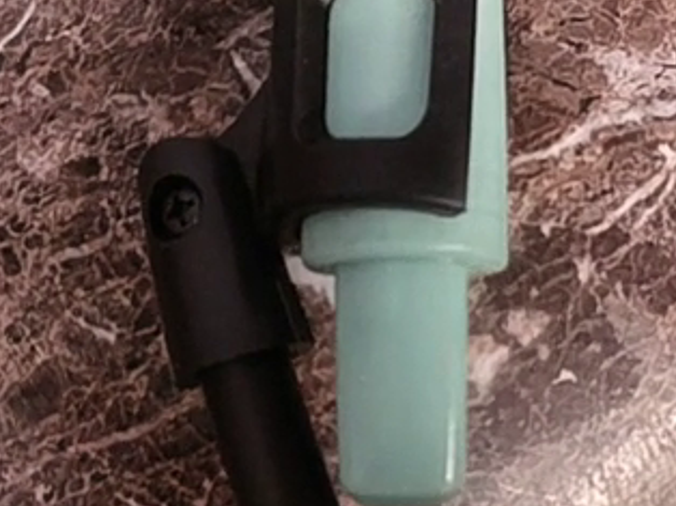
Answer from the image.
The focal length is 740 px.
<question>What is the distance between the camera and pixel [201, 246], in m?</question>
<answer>Roughly 0.109 m</answer>
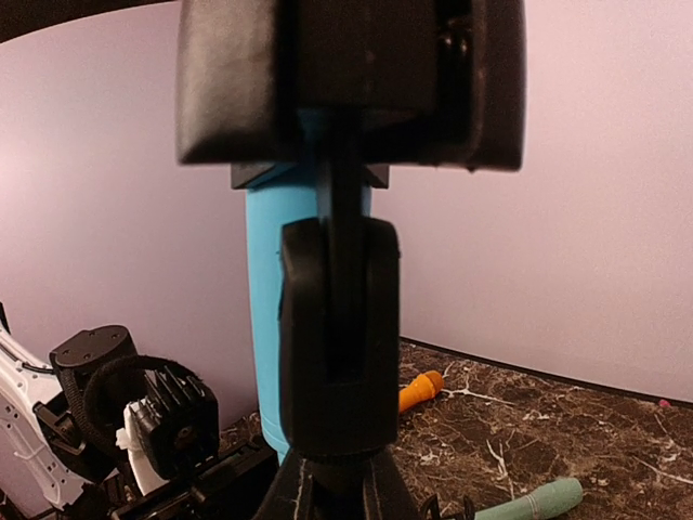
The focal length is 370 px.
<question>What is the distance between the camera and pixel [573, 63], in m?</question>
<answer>Roughly 0.368 m</answer>
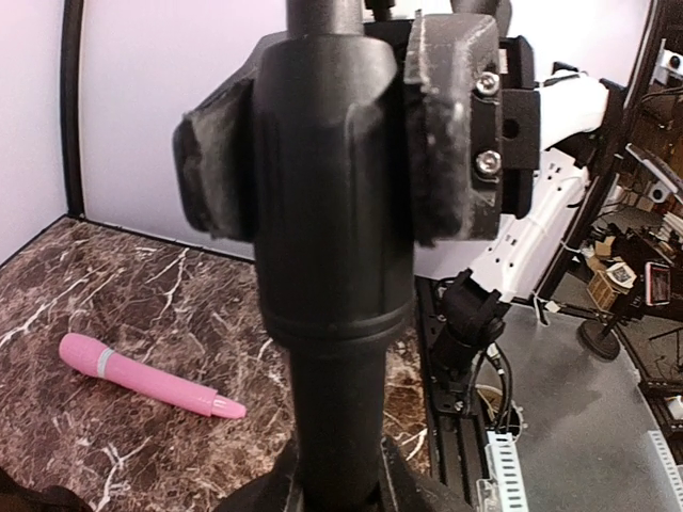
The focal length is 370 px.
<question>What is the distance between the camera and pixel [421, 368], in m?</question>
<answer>Roughly 0.500 m</answer>
